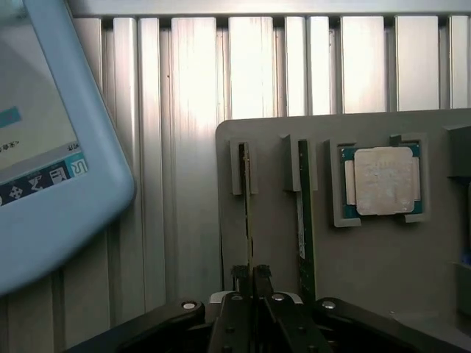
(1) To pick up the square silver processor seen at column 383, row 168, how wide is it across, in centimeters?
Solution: 3.9cm
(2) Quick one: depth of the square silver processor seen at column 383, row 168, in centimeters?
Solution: 18.4cm
